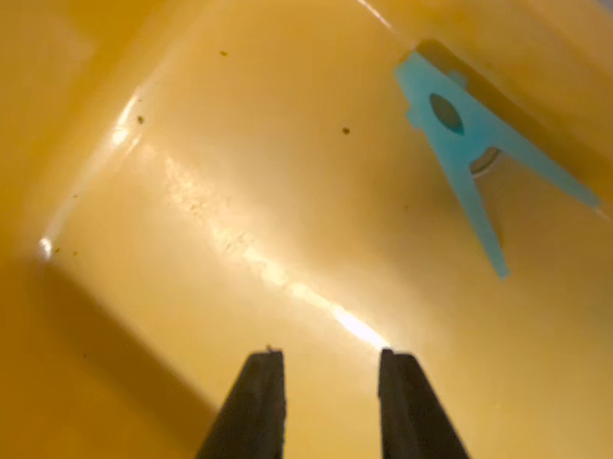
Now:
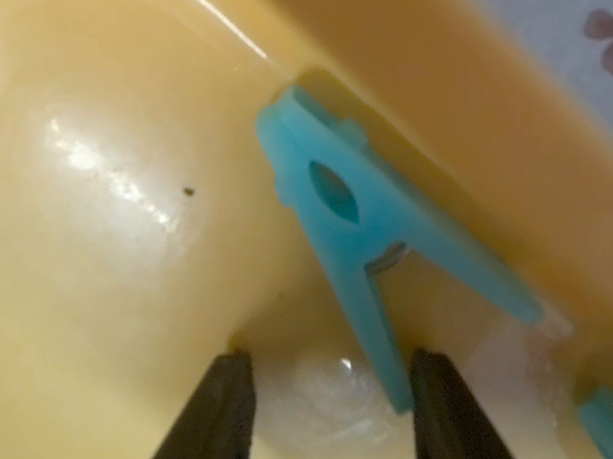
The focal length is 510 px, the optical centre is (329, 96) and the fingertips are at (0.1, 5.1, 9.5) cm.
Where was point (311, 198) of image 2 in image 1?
[431, 118]
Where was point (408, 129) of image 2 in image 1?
[494, 82]
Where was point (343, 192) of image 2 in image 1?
[453, 114]
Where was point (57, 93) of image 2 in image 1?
[264, 64]
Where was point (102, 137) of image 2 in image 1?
[291, 93]
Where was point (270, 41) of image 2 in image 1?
[402, 24]
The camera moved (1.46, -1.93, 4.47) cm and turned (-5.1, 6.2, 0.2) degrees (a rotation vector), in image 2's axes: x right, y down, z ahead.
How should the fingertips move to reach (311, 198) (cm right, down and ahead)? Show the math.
In image 1: (431, 118)
Lens distortion: small
With the camera's turn undone = (431, 118) rotated by (5.1, -6.2, -0.2) degrees = (375, 72)
Disparity in y = 72 - 198 = -126 px
Pixels from centre = 72 - 96 = -24 px
Depth = (focal length * move down - pixels from centre * move ahead) / disparity = (510 * (-1.93) - (-24) * 4.47) / (-126) = (-984.3 - (-107.28)) / (-126) = -877.02 / (-126) = 7.0 cm
Right of the camera = (x - centre x) * depth / focal length = (311 - 329) * 7.0 / 510 = -0.2 cm
Down from the camera = (y - centre y) * depth / focal length = (198 - 96) * 7.0 / 510 = 1.4 cm
Offset = (right, down, depth) - fingertips = (-0.2, 1.4, 7.0) - (0.1, 5.1, 9.5) = (-0.3, -3.7, -2.5) cm
Would closing now pinch that exact spot? no
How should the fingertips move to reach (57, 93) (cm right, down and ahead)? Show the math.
In image 1: (264, 64)
Lens distortion: small
With the camera's turn undone = (264, 64) rotated by (5.1, -6.2, -0.2) degrees = (206, 17)
Disparity in x = 206 - 57 = 149 px
Pixels from centre = 206 - 329 = -123 px
Depth = (focal length * move right - pixels from centre * move ahead) / disparity = (510 * 1.46 - (-123) * 4.47) / 149 = (744.6 - (-549.81)) / 149 = 1294.41 / 149 = 8.7 cm
Right of the camera = (x - centre x) * depth / focal length = (57 - 329) * 8.7 / 510 = -4.6 cm
Down from the camera = (y - centre y) * depth / focal length = (93 - 96) * 8.7 / 510 = -0.1 cm
Offset = (right, down, depth) - fingertips = (-4.6, -0.1, 8.7) - (0.1, 5.1, 9.5) = (-4.7, -5.2, -0.8) cm
Would closing now pinch that exact spot? no
